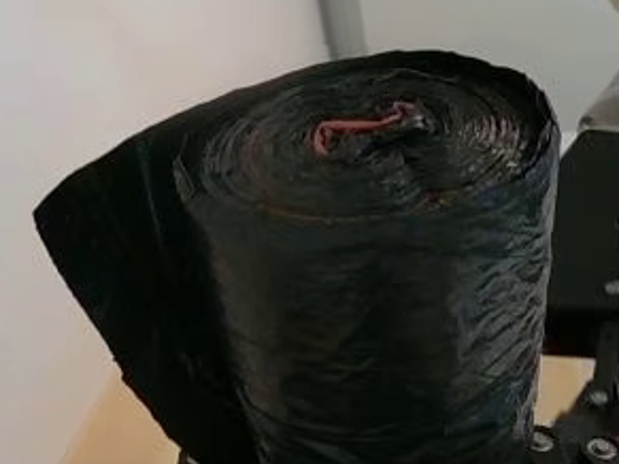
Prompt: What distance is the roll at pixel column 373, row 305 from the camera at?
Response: 9.0 cm

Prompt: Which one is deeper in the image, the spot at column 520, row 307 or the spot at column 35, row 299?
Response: The spot at column 35, row 299

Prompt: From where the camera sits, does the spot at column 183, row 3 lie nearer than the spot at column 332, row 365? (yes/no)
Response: No

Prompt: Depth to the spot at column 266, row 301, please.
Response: 9.4 cm

